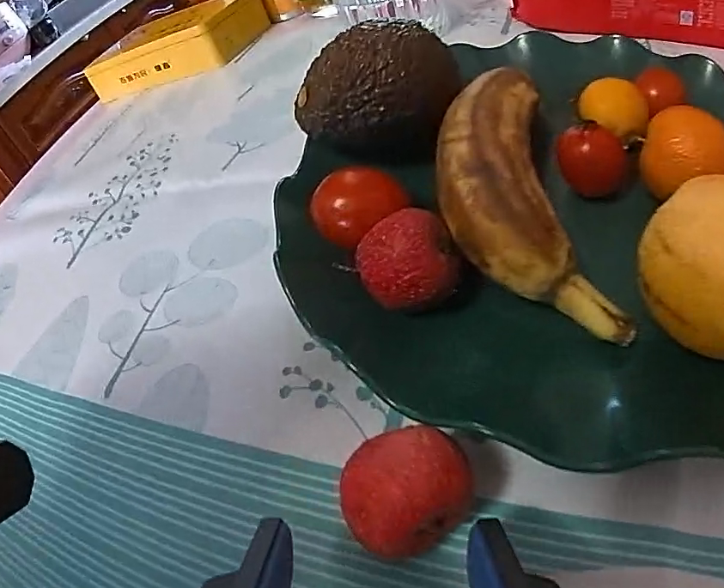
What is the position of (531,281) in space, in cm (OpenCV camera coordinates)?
(4.9, -0.5, 14.9)

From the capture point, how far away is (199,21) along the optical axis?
41.7cm

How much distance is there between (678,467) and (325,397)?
0.113m

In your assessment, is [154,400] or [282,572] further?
[154,400]

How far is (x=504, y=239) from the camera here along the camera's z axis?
0.151 metres

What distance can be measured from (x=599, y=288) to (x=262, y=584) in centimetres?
13.7

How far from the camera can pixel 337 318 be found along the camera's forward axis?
6.38 inches

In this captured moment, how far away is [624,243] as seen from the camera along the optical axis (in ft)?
0.562

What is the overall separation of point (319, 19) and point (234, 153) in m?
0.241

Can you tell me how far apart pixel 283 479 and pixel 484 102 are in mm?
155

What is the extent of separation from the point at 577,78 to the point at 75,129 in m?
0.486

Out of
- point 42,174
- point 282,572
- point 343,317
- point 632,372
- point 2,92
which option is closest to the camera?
point 282,572

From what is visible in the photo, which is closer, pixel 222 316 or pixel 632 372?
pixel 632 372

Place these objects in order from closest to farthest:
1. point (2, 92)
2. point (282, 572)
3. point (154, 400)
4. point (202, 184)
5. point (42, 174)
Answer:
point (282, 572)
point (154, 400)
point (202, 184)
point (42, 174)
point (2, 92)

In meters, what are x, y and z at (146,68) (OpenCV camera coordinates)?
(-0.209, -0.231, 0.454)

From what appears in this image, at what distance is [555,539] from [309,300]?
0.103 meters

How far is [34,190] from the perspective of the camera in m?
0.407

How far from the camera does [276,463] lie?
159 millimetres

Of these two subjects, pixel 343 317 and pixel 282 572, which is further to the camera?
pixel 343 317

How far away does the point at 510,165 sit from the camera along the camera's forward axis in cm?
16.5

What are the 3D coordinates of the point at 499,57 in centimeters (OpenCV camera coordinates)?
(7.1, -13.1, 25.8)

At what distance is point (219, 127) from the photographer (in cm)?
33.8

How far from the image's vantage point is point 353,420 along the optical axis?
16.2 cm
